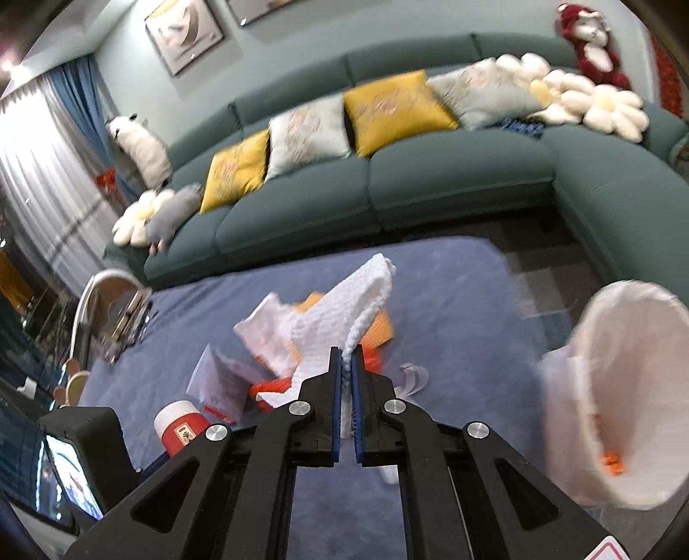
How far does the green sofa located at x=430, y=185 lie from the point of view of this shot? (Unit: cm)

79.8 cm

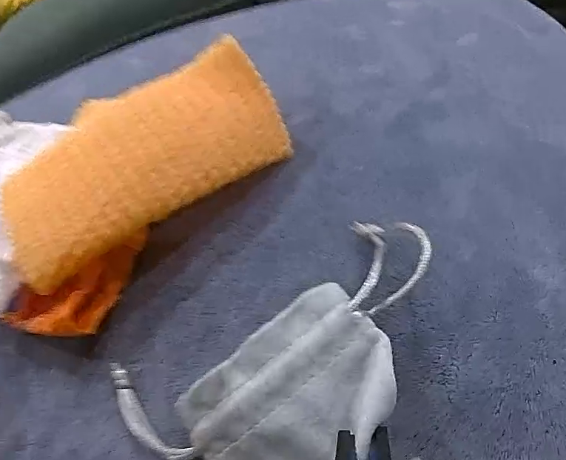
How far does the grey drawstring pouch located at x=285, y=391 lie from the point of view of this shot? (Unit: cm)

13.7 cm

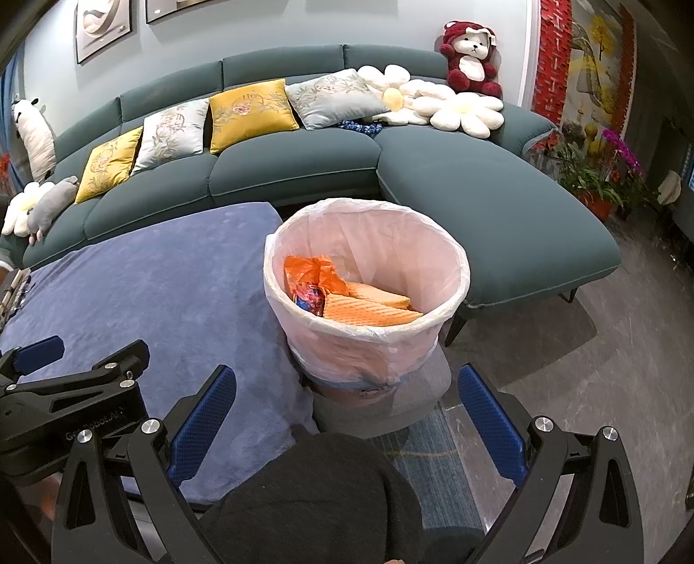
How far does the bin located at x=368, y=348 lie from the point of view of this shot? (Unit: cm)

26.2 cm

